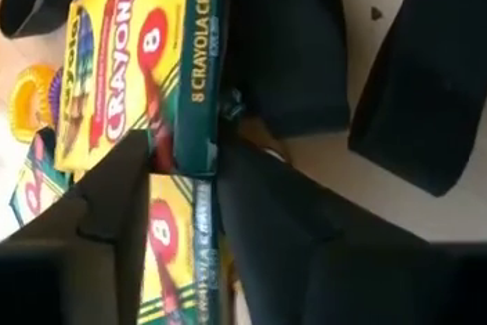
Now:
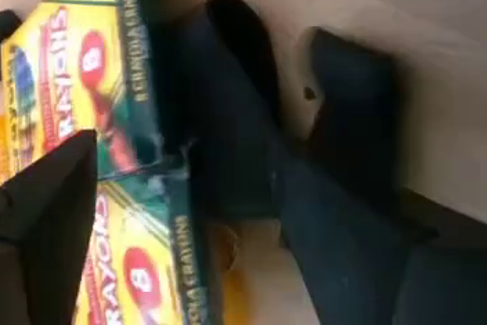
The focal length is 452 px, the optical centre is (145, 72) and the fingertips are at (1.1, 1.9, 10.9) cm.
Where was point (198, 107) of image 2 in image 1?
[260, 28]
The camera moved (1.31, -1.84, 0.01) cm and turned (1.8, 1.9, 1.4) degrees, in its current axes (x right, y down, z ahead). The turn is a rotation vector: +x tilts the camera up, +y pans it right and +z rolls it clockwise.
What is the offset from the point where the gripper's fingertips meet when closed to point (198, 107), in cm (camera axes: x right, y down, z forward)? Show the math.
In image 1: (260, 28)
Lens distortion: small
With the camera's turn undone = (260, 28) rotated by (-1.8, -1.9, -1.4) degrees = (243, 40)
Disparity in y = 40 - 107 = -67 px
Pixels from centre = 40 - 72 = -32 px
Depth = (focal length * move down - pixels from centre * move ahead) / disparity = (452 * (-1.84) - (-32) * 0.01) / (-67) = (-831.68 - (-0.32)) / (-67) = -831.36 / (-67) = 12.4 cm
Right of the camera = (x - centre x) * depth / focal length = (198 - 145) * 12.4 / 452 = 1.5 cm
Down from the camera = (y - centre y) * depth / focal length = (107 - 72) * 12.4 / 452 = 1.0 cm
Offset = (right, down, depth) - fingertips = (1.5, 1.0, 12.4) - (1.1, 1.9, 10.9) = (0.4, -0.9, 1.5) cm
If I closed now, would that point be between the fingertips? no
